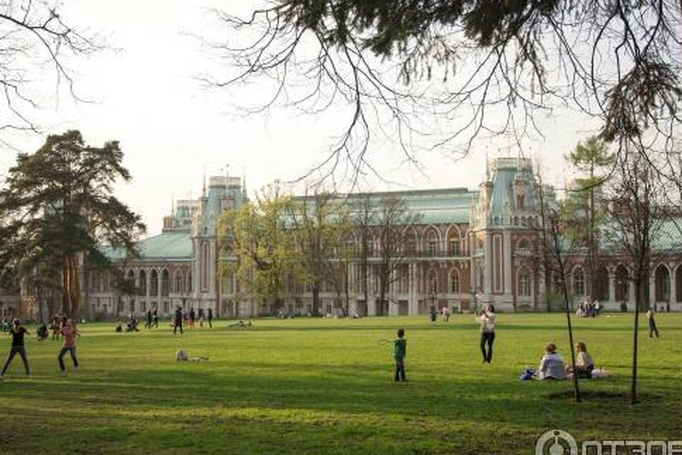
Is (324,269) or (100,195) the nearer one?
(100,195)

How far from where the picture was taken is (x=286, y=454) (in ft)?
34.3

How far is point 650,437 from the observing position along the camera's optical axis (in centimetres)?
1127

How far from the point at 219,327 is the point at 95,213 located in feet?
37.4

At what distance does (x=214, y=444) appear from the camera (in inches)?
438

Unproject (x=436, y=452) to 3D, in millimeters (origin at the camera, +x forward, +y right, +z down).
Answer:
(10461, 1159, 2750)

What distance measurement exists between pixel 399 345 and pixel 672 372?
6.18 metres

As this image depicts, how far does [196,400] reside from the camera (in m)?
15.5

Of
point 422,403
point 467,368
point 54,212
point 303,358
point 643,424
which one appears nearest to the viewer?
point 643,424

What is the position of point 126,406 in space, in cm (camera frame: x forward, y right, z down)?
(1499, -380, 316)

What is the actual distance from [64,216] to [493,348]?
28323mm

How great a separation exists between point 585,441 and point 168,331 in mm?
40222

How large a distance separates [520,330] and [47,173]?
26.8 metres

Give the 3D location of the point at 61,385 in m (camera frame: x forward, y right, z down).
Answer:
(18.90, -6.24, 3.52)

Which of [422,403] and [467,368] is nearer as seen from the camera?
[422,403]

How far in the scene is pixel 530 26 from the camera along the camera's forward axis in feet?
31.0

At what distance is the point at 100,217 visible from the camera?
4877 cm

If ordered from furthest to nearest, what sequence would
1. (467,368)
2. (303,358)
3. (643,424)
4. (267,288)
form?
(267,288) → (303,358) → (467,368) → (643,424)

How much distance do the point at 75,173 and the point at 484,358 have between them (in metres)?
32.1

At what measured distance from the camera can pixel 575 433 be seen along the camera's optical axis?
1163cm

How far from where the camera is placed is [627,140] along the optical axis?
9.64 m

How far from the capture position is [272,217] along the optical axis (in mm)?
72580

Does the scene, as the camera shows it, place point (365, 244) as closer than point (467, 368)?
No
